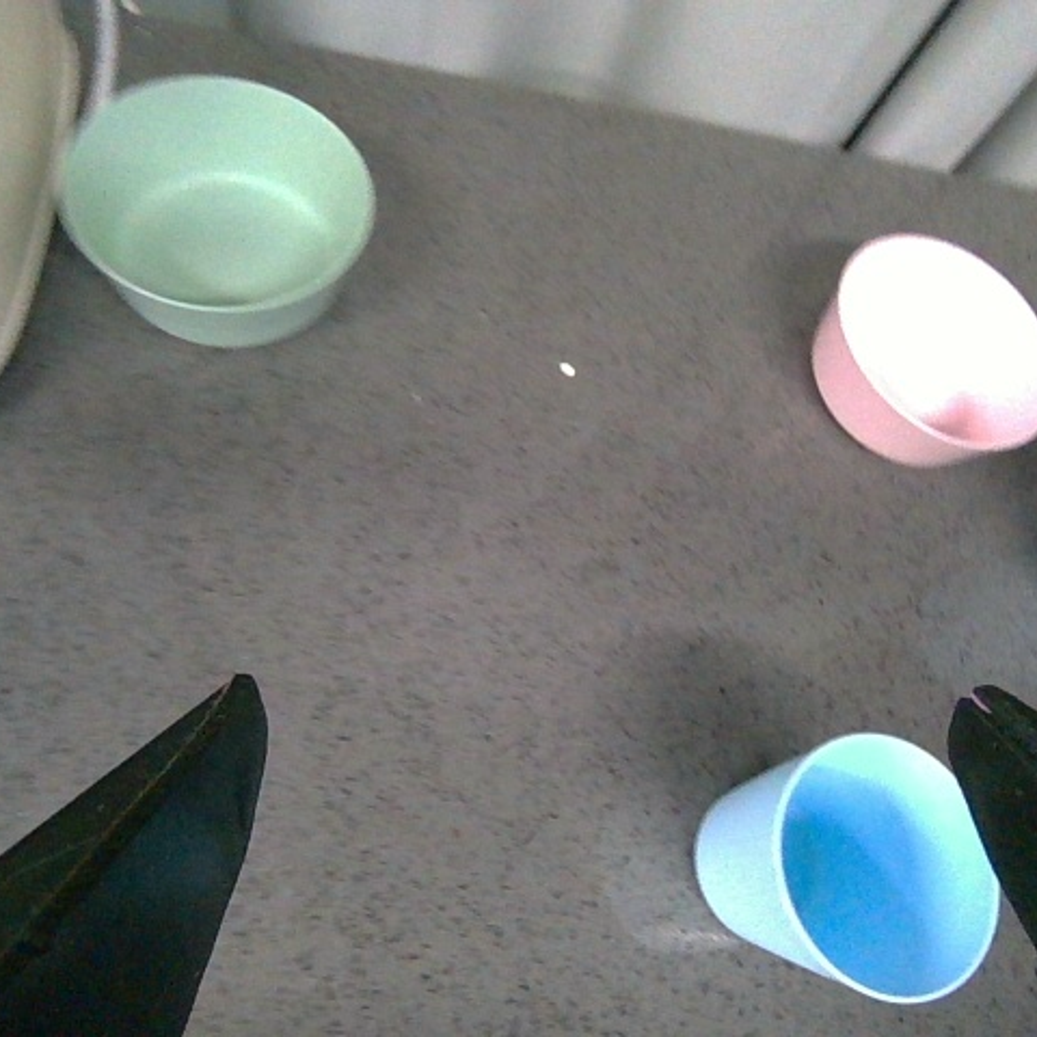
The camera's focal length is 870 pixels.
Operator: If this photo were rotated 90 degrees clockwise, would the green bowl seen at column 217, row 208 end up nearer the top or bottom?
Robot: Top
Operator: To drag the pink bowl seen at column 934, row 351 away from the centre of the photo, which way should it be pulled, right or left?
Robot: Right
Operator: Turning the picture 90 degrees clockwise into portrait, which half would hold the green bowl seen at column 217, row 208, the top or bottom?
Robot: Top
